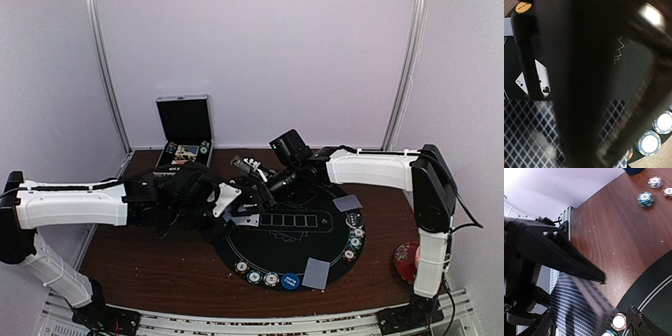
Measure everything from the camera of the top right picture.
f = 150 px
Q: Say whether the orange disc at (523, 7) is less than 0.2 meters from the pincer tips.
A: Nope.
